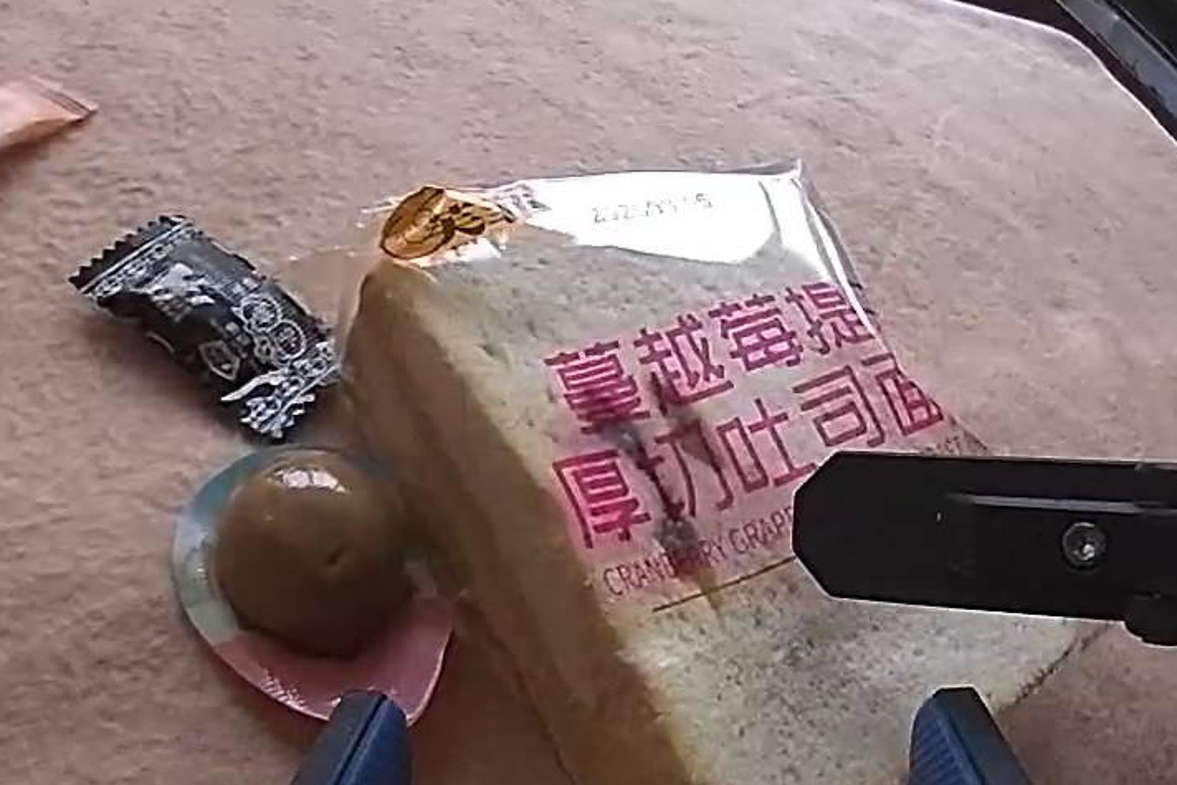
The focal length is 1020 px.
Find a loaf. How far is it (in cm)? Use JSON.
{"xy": [597, 430], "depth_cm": 13.5}
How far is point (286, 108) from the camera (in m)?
0.21
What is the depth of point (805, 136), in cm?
29.5
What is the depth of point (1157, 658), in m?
0.20
